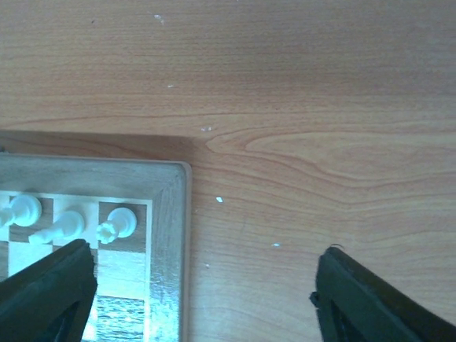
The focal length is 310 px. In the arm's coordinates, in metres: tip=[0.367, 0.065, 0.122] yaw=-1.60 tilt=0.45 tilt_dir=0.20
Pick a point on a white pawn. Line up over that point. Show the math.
White pawn: at (119, 226)
Where the gripper would land: (227, 201)
Offset right in the image ≈ -0.059 m
Offset up in the image ≈ -0.010 m
Image right, in the arm's axes = (cos(yaw), sin(yaw)) = (cos(-1.60), sin(-1.60)) = (-0.029, -1.000)
Image up, in the arm's axes = (-sin(yaw), cos(yaw)) = (1.000, -0.029)
Move = offset right · image right + offset up · image up = -0.059 · (-0.029, -1.000) + (-0.010) · (1.000, -0.029) = (-0.008, 0.059) m
Target = tip + move = (0.367, 0.065) + (-0.008, 0.059) = (0.359, 0.124) m
Length of the move = √((-0.008)² + 0.059²) = 0.060 m
Lined up before the move (within 0.02 m)? 0.060 ≥ 0.02, so no
